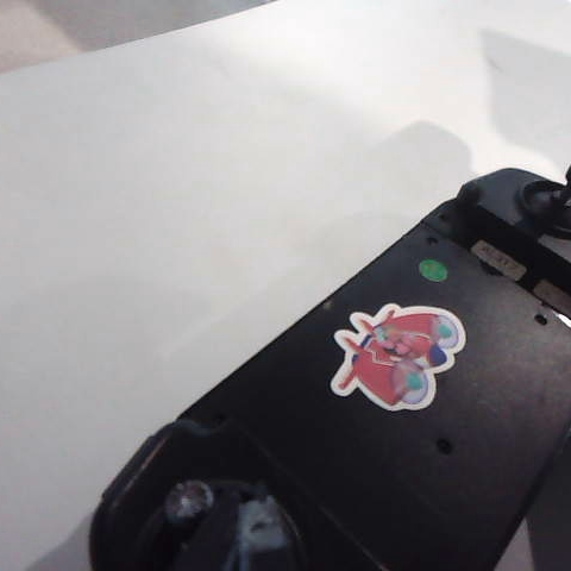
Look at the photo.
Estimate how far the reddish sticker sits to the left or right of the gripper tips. 1.6 in to the right, approximately.
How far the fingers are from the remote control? Roughly 2.4 in.
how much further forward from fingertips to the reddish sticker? Roughly 2.8 in.
